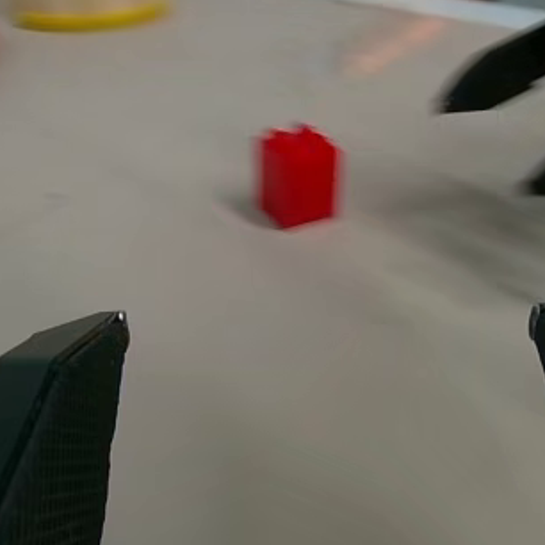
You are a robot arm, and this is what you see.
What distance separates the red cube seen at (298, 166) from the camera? 0.332 m
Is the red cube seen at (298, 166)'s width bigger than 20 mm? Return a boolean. True
